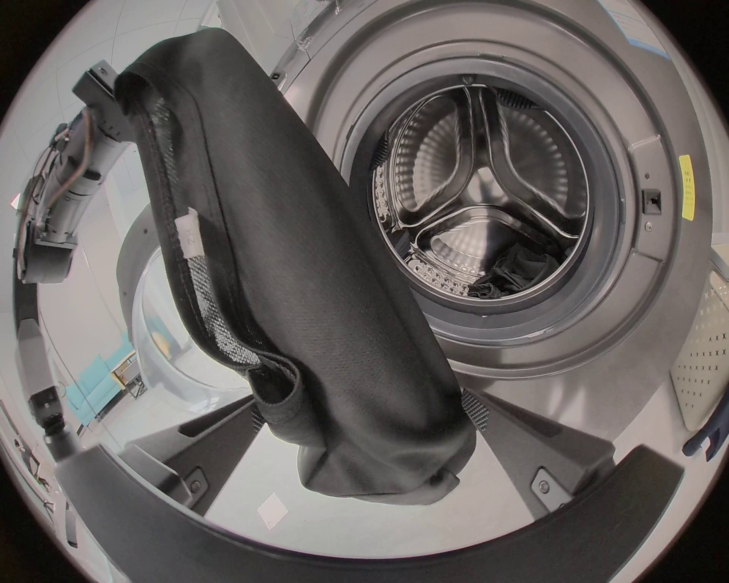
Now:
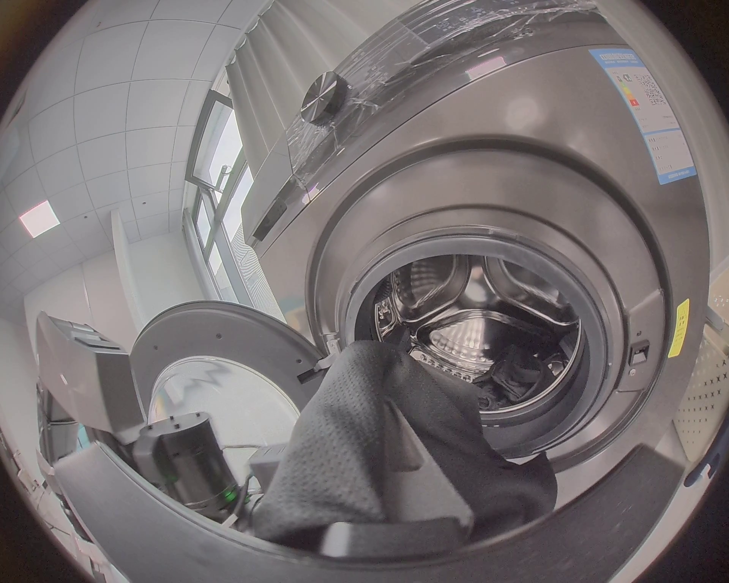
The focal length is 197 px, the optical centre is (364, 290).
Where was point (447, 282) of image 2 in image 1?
[450, 179]
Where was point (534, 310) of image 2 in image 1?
[539, 214]
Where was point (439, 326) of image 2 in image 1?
[441, 230]
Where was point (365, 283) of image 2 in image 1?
[361, 123]
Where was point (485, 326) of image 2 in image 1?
[489, 230]
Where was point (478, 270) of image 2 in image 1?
[484, 166]
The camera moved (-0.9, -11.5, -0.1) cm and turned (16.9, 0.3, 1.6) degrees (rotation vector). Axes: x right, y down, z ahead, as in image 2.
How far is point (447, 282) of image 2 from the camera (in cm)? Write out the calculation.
Same point in image 1: (450, 179)
Lens distortion: too large to triangulate
Depth ≈ 44.7 cm
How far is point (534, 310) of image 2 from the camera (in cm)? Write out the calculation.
Same point in image 1: (539, 214)
Lens distortion: too large to triangulate
Depth ≈ 34.8 cm
